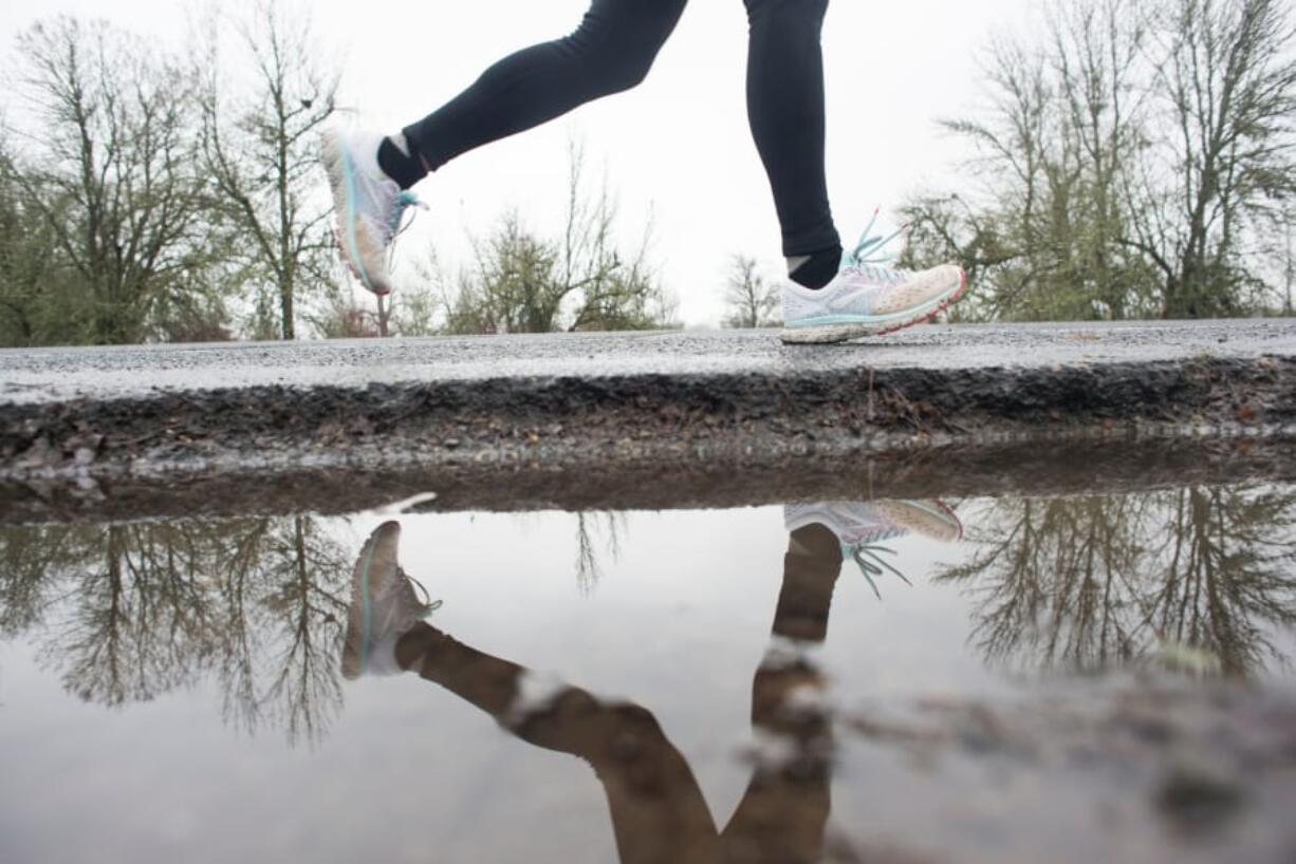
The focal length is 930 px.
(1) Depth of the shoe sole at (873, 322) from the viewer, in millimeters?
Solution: around 1357 millimeters
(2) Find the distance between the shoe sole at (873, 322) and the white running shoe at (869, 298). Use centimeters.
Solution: around 3.7 centimeters
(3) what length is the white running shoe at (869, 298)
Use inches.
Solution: around 10.7 inches
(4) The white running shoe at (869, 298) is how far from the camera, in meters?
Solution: around 1.348 meters
